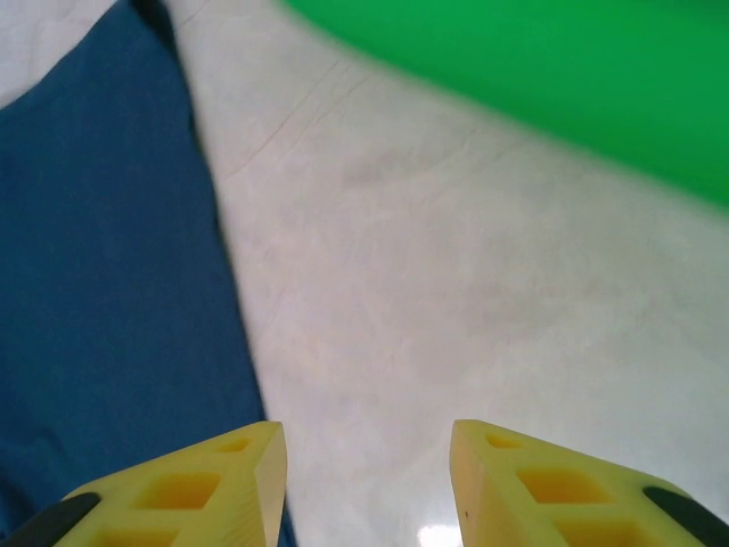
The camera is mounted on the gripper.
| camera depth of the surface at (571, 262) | 14.1 cm |
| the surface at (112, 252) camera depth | 24.6 cm |
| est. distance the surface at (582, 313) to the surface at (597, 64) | 7.5 cm |
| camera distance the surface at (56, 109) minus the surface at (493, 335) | 8.6 cm |
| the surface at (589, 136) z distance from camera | 13.2 cm |
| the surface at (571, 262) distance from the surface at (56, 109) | 27.0 cm |
